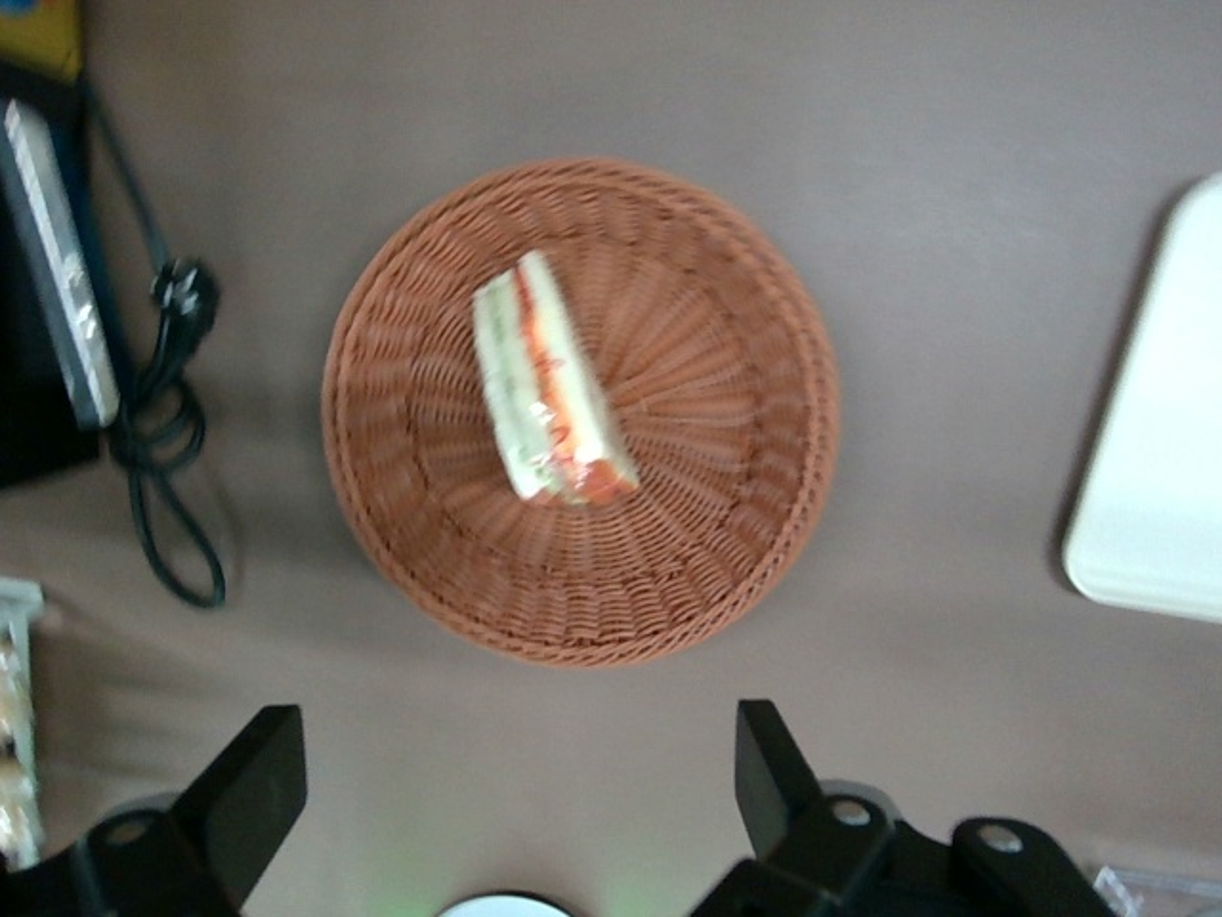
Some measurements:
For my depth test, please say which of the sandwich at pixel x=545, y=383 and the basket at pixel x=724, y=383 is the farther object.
The basket
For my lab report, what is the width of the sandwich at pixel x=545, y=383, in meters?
0.055 meters
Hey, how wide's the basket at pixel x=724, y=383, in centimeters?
29.2 centimeters
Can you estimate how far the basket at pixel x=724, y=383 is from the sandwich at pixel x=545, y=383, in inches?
5.1 inches
